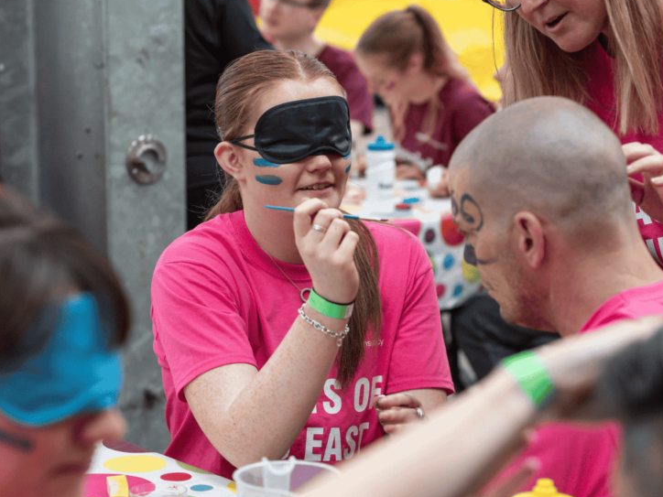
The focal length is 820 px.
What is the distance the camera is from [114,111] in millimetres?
2598

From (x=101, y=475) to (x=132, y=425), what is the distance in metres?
1.58

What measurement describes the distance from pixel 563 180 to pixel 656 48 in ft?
2.22

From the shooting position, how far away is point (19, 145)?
2.87 m

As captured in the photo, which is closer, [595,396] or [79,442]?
[595,396]

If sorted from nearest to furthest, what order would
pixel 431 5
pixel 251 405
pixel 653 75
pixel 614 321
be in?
pixel 614 321 < pixel 251 405 < pixel 653 75 < pixel 431 5

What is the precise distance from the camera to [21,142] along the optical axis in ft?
9.43

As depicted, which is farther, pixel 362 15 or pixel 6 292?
pixel 362 15

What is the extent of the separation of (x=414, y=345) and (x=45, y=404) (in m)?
1.00

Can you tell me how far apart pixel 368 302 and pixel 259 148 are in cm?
37

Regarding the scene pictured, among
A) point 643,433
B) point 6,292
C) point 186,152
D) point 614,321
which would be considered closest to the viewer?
point 643,433

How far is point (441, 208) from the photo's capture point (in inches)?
129

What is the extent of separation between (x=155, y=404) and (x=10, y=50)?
1.30m

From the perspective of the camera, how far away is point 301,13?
422 centimetres

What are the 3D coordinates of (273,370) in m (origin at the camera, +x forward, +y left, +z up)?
(1.33, 0.09, -0.20)

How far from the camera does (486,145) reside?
3.78 feet

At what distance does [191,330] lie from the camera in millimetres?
1441

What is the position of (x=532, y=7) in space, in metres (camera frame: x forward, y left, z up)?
(1.61, -0.39, 0.47)

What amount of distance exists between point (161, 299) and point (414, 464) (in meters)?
1.01

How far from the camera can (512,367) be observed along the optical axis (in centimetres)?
60

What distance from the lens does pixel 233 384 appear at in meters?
1.38

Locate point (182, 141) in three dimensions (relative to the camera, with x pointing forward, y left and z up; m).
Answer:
(2.77, 0.50, 0.36)
